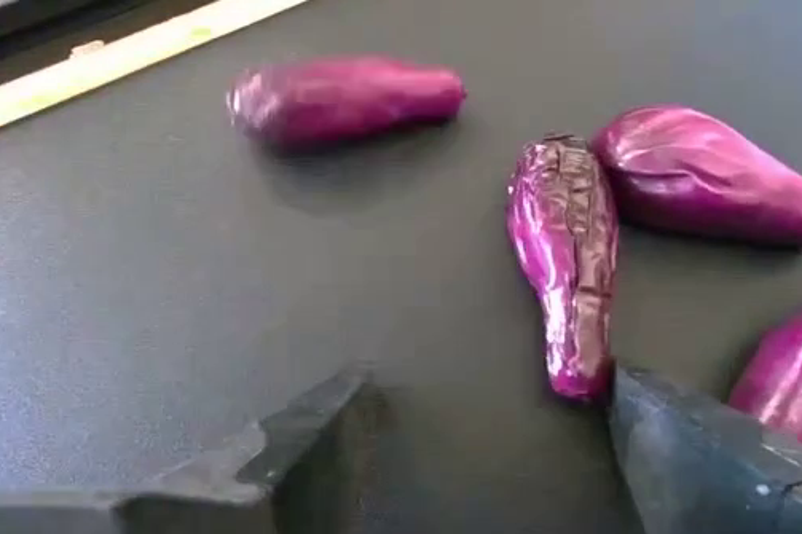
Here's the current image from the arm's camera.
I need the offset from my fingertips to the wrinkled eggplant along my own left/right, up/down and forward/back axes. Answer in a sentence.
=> Reaching the wrinkled eggplant means the fingers travel 1.5 centimeters to the right, 2.6 centimeters up and 0.7 centimeters forward.
